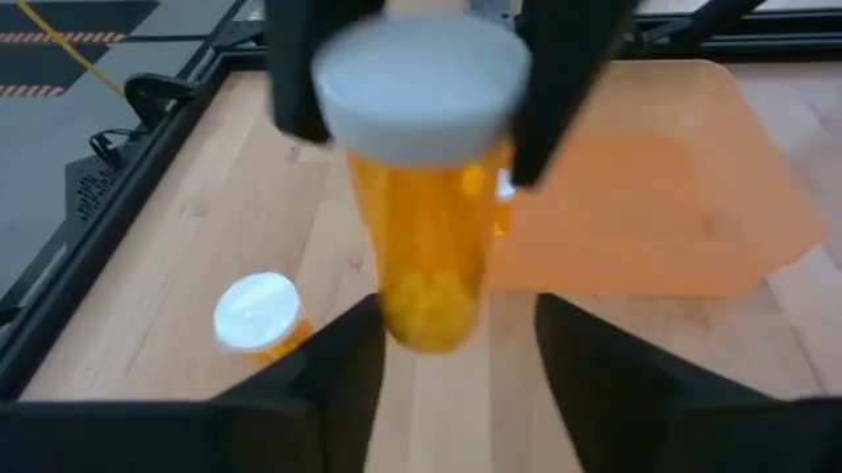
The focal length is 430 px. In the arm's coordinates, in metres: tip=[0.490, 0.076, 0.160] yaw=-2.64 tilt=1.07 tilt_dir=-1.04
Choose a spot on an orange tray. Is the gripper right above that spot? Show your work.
Orange tray: at (667, 212)
Where the gripper would land: (464, 314)
Offset right in the image ~ 0.166 m
Offset up in the image ~ 0.172 m
Image right, in the arm's axes = (cos(yaw), sin(yaw)) = (cos(-2.64), sin(-2.64)) = (-0.877, -0.481)
Image up, in the arm's axes = (-sin(yaw), cos(yaw)) = (0.481, -0.877)
Move = offset right * image right + offset up * image up = 0.166 * (-0.877, -0.481) + 0.172 * (0.481, -0.877) = (-0.063, -0.231) m
Target = tip + move = (0.490, 0.076) + (-0.063, -0.231) = (0.427, -0.155) m
Distance to move = sqrt((-0.063)**2 + (-0.231)**2) = 0.239 m
Lined up (within 0.02 m)? 0.239 >= 0.02, so no
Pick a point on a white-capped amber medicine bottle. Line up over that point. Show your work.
White-capped amber medicine bottle: at (261, 327)
Where the gripper would land: (464, 314)
Offset right in the image ~ -0.100 m
Offset up in the image ~ 0.050 m, after correcting for the viewing angle (in raw pixels, the point is below the landing spot)
Image right, in the arm's axes = (cos(yaw), sin(yaw)) = (cos(-2.64), sin(-2.64)) = (-0.877, -0.481)
Image up, in the arm's axes = (-sin(yaw), cos(yaw)) = (0.481, -0.877)
Move = offset right * image right + offset up * image up = -0.100 * (-0.877, -0.481) + 0.050 * (0.481, -0.877) = (0.112, 0.004) m
Target = tip + move = (0.490, 0.076) + (0.112, 0.004) = (0.602, 0.080) m
Distance to move = sqrt(0.112**2 + 0.004**2) = 0.112 m
Lined up before the move (within 0.02 m)? 0.112 >= 0.02, so no
